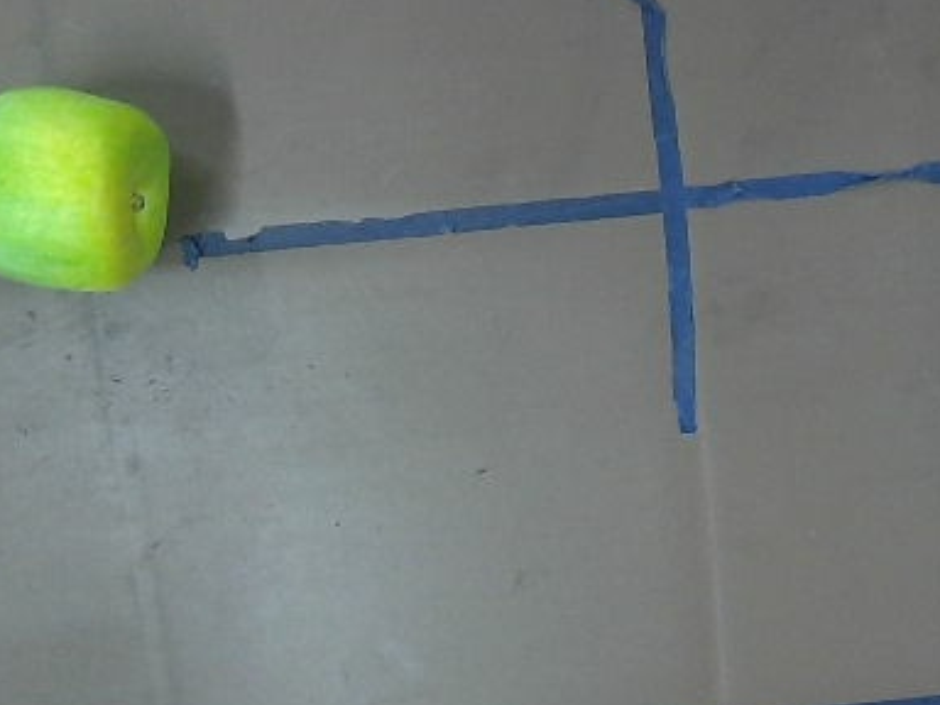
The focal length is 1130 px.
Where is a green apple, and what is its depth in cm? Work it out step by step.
Pixel: (57, 172)
Opposite edges: (42, 284), (69, 92)
Size in the image = sqrt((69 - 42)^2 + (284 - 92)^2) = 194 px
Actual size: about 7.1 cm
Distance from the camera = focal length * actual size / size in the image = 1130 * 7.1 / 194 = 41.4 cm
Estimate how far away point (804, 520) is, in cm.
50.1
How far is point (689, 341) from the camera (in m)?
0.488
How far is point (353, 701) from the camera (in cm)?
51.0
